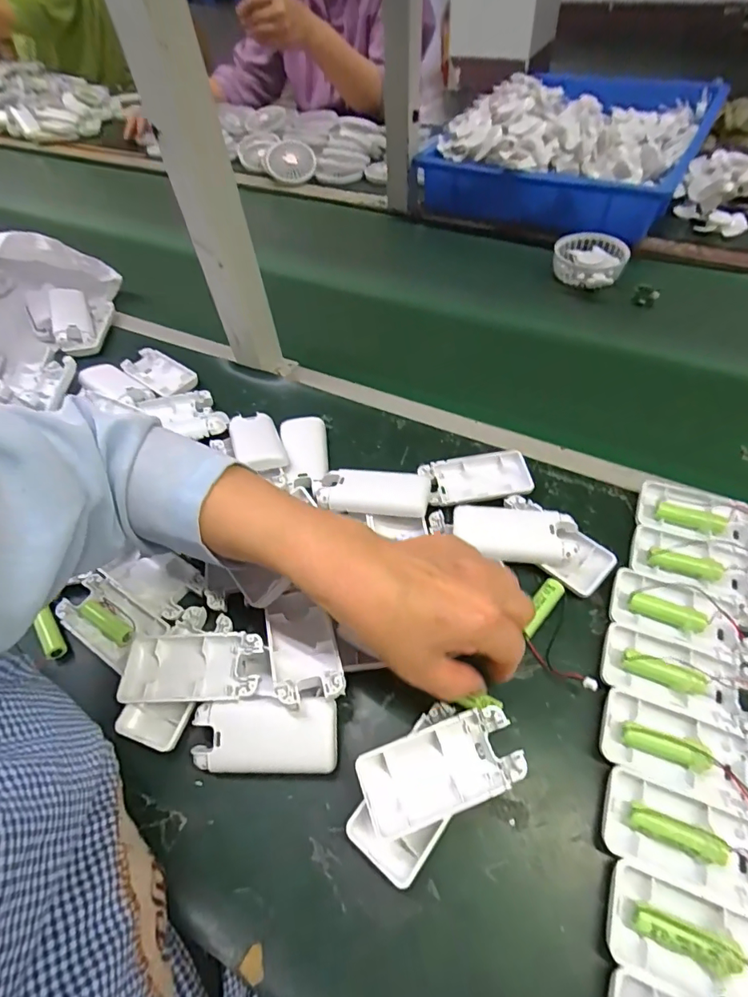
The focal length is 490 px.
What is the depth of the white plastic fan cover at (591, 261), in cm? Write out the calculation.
Endpoints: (552, 258), (630, 258)
Actual size ≈ 10.2 cm
Size in the image = 630 - 552 = 78 px
Distance = focal length * actual size / size in the image = 490 * 10.2 / 78 = 64.1 cm
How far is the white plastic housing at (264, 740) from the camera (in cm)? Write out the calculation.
Endpoints: (191, 749), (338, 746)
Actual size ≈ 9.5 cm
Size in the image = sqrt((338 - 191)^2 + (749 - 746)^2) = 147 px
Distance = focal length * actual size / size in the image = 490 * 9.5 / 147 = 31.7 cm
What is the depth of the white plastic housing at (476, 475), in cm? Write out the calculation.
Endpoints: (430, 486), (529, 471)
Actual size ≈ 8.9 cm
Size in the image = sqrt((529 - 430)^2 + (486 - 471)^2) = 100 px
Distance = focal length * actual size / size in the image = 490 * 8.9 / 100 = 43.6 cm
